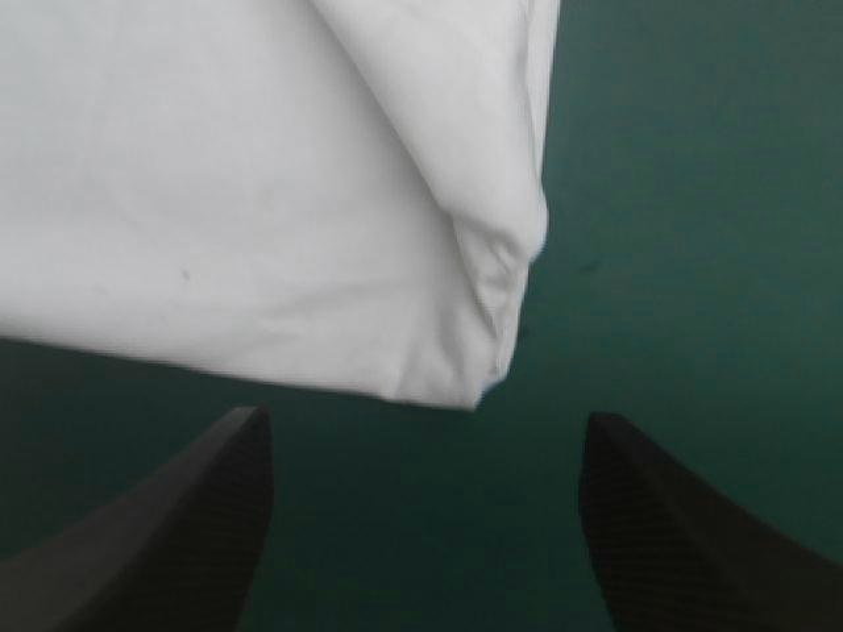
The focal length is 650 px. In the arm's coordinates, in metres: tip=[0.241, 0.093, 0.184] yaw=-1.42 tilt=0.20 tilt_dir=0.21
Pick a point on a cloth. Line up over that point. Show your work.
Cloth: at (285, 191)
Spot straight below the gripper: (427, 329)
Offset right in the image ≈ -0.048 m
Offset up in the image ≈ 0.046 m
Image right, in the arm's axes = (cos(yaw), sin(yaw)) = (cos(-1.42), sin(-1.42)) = (0.150, -0.989)
Image up, in the arm's axes = (-sin(yaw), cos(yaw)) = (0.989, 0.150)
Move = offset right × image right + offset up × image up = -0.048 × (0.150, -0.989) + 0.046 × (0.989, 0.150) = (0.038, 0.054) m
New position = tip + move = (0.241, 0.093) + (0.038, 0.054) = (0.279, 0.147) m
Distance to move = √(0.038² + 0.054²) = 0.066 m
Already lined up (within 0.02 m)? 0.066 ≥ 0.02, so no
